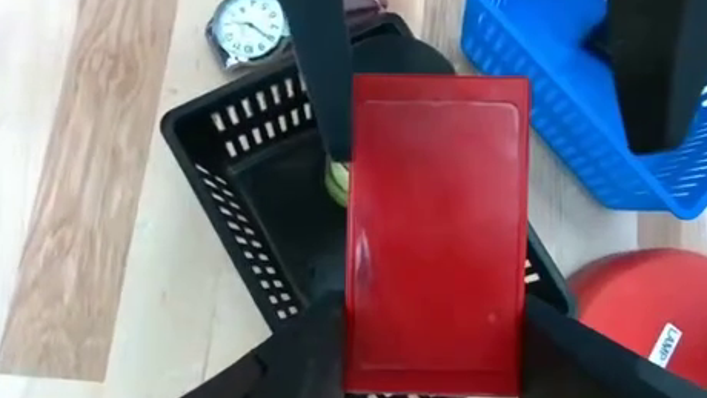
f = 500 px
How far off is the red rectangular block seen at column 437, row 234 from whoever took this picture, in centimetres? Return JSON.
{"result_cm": 9.4}

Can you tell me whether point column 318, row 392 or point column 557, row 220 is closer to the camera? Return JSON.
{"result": "point column 318, row 392"}

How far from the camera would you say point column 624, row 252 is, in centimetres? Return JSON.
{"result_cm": 25.4}

